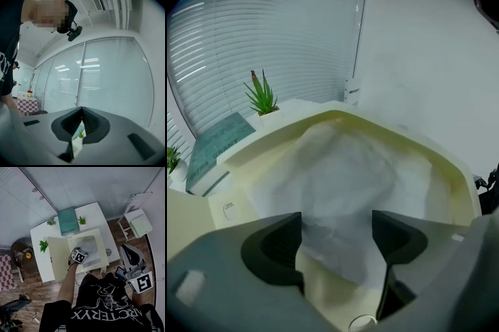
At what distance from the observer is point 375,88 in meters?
0.69

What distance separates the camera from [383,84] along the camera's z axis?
0.63 meters

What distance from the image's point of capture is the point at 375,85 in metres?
0.67

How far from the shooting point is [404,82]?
20.77 inches

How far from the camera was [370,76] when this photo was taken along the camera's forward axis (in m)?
0.65

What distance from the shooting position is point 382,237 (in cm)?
6.4

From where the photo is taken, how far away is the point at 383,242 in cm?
6.3

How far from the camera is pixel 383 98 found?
710 millimetres

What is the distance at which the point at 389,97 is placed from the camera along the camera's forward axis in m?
0.67
